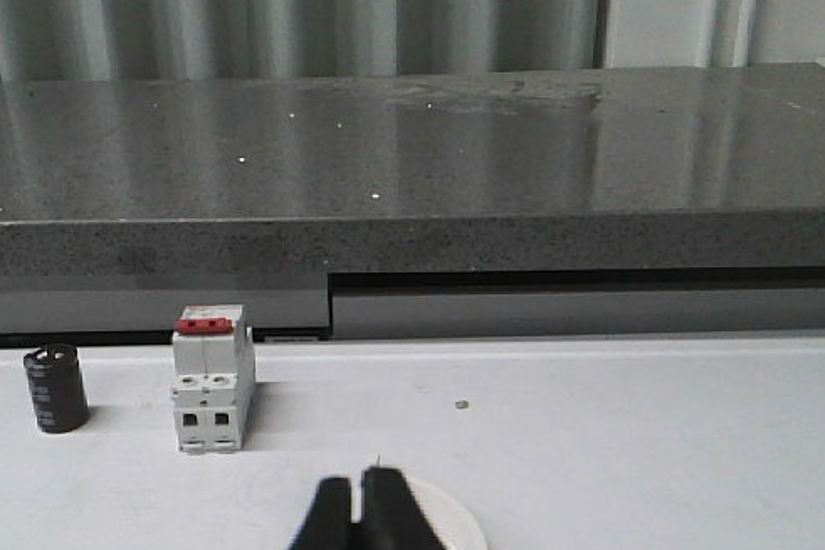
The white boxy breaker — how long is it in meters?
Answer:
0.082 m
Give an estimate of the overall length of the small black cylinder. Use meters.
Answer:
0.052 m
